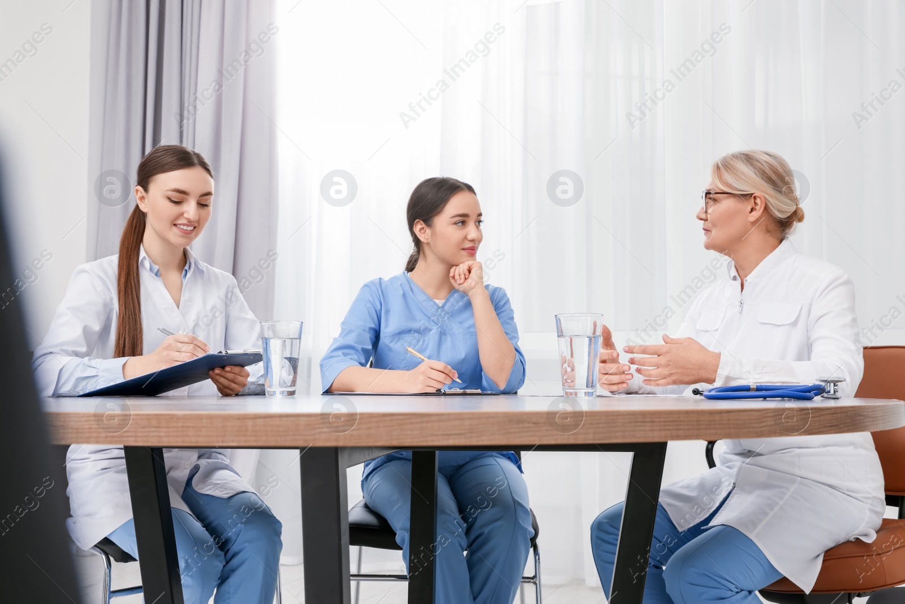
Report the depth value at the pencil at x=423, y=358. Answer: Roughly 2.226m.
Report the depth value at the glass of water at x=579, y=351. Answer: Roughly 1.789m.
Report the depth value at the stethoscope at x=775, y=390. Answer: Roughly 1.738m.
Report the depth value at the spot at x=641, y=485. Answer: Roughly 1.751m.
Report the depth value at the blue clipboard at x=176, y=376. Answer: Roughly 1.828m.
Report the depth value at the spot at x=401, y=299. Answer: Roughly 2.658m.
